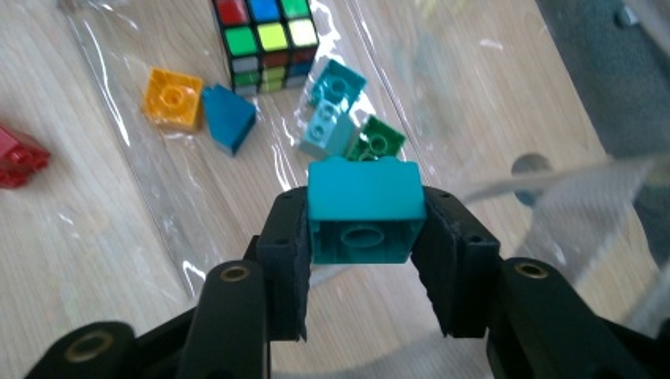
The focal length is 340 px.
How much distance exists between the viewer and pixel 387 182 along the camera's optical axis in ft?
0.284

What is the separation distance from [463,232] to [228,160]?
0.658 feet

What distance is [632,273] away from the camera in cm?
31.2

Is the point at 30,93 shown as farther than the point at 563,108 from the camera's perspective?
No

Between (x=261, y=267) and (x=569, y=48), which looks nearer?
(x=261, y=267)

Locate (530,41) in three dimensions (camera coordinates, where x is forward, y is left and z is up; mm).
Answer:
(314, -179, 136)

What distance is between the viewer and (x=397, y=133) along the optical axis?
0.245m

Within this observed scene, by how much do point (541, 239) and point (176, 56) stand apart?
323 millimetres

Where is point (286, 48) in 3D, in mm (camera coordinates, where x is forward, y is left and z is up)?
(200, 28, 82)

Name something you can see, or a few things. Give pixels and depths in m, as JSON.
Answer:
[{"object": "green brick", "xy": [378, 142], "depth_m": 0.246}, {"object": "puzzle cube", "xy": [264, 37], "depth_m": 0.197}, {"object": "teal brick", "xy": [364, 210], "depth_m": 0.084}, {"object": "yellow brick", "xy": [173, 98], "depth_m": 0.220}, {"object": "dark blue wedge", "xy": [229, 117], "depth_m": 0.214}]

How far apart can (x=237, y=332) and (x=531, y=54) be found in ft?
1.170

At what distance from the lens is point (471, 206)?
0.281m

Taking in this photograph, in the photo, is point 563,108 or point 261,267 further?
point 563,108

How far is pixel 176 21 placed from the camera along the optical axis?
9.57 inches

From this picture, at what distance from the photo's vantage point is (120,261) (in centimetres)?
21.9

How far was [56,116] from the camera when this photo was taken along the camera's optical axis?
220 mm

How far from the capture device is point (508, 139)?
297 mm

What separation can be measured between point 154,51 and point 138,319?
0.180 meters
